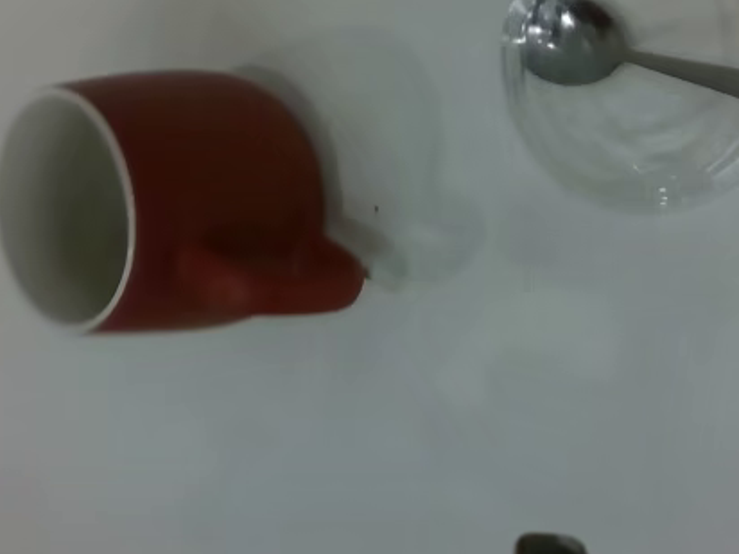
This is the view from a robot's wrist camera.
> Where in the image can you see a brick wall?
No brick wall in this image.
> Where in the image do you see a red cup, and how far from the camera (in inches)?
x=199, y=205, 14 inches
